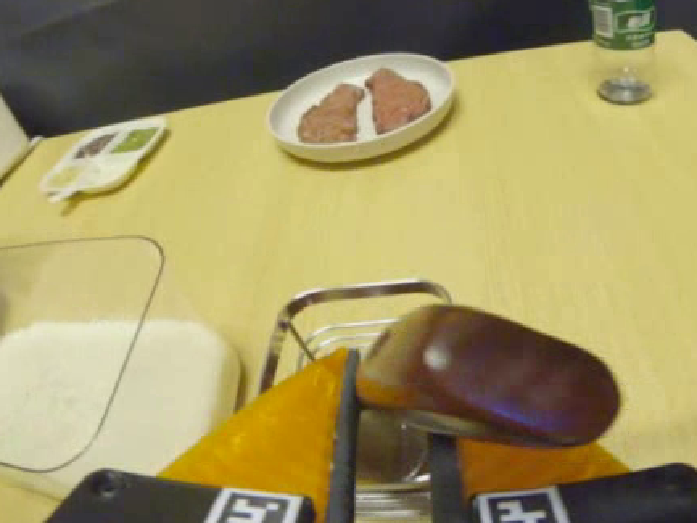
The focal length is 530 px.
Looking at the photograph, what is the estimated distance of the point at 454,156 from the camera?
17.07 inches

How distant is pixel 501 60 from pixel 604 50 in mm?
181

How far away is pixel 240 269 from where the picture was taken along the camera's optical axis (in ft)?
1.318

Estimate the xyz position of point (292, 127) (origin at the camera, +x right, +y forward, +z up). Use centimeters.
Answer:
(-6.2, 53.5, 16.0)

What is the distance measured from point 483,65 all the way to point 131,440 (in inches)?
21.67

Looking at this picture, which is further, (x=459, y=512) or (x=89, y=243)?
(x=89, y=243)

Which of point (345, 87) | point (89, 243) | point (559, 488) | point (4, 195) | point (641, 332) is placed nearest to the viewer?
point (559, 488)

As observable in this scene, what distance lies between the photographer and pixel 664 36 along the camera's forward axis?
1.610 ft

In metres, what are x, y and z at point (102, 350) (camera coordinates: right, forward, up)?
(-0.169, 0.330, -0.078)

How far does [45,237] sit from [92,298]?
0.208 meters

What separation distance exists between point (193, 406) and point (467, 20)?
64.3cm

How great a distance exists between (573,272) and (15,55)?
36.66 inches

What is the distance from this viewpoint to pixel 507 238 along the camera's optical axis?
0.349 meters

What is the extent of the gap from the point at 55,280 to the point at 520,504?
0.449 metres

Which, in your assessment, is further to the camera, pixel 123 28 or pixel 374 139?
pixel 123 28

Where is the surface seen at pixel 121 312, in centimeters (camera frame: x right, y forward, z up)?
(-16.6, 35.8, -5.0)

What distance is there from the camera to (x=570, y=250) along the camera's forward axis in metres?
0.323

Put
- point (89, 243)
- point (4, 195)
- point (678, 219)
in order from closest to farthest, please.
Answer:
1. point (678, 219)
2. point (89, 243)
3. point (4, 195)

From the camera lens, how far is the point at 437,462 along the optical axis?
9.8 cm

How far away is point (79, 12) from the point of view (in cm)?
66.3

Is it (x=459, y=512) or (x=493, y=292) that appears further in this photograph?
(x=493, y=292)

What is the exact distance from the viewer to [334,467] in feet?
0.327

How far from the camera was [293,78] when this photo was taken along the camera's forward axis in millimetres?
724
